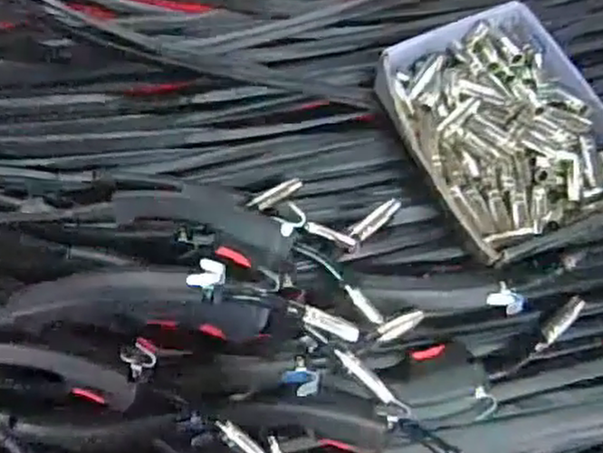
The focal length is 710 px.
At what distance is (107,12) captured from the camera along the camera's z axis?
79.6 centimetres

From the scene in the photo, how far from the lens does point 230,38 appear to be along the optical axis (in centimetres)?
81.1

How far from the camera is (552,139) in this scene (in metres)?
0.74

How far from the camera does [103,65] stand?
0.78m

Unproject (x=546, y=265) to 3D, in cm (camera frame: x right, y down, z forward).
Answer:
(22.9, 3.4, 71.1)

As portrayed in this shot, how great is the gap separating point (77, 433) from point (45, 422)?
1.11 inches

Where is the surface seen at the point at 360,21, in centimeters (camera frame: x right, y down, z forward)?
(6.8, -24.4, 83.4)

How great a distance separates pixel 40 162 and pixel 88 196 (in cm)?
12.8

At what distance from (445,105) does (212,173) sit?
255 millimetres

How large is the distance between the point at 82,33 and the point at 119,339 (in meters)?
0.38

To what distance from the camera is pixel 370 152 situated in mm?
787

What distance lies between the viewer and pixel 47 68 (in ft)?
2.54

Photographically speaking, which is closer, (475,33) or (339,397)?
(339,397)

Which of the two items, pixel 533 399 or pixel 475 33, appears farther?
pixel 475 33

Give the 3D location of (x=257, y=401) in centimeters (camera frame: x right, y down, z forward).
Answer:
(-4.2, 15.4, 64.6)

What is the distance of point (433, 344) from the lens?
688 millimetres

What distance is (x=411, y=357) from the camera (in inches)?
26.87

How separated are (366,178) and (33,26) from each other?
0.42m

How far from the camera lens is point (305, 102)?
2.633 ft

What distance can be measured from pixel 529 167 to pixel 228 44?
35.3cm
